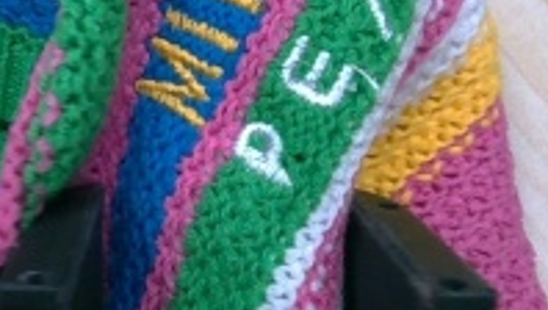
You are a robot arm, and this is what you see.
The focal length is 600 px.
Compute the depth of point x=247, y=222 in camera coordinates. I need it in mm.
Point x=247, y=222 appears at a camera distance of 81 millimeters.
Depth to point x=499, y=258, please. I need it in mm.
The camera sees point x=499, y=258 at a depth of 103 millimeters.
Point x=247, y=222 and point x=530, y=172: distance in mm?
The estimated distance from point x=530, y=172 to point x=247, y=222 is 74 millimeters.
Checking: how far is point x=314, y=200 from point x=211, y=137 in mm?
The distance separating point x=314, y=200 and point x=211, y=137 is roughly 17 millimeters.
Tell me the distance from the viewpoint to point x=314, y=200. I need it in mm.
Along the camera's viewing axis, point x=314, y=200 is 83 millimeters out.
Does point x=103, y=92 appear deeper in the image than point x=530, y=172?
Nope.
What's the depth to point x=211, y=137 in mm?
The camera is separated from point x=211, y=137 by 85 millimeters.
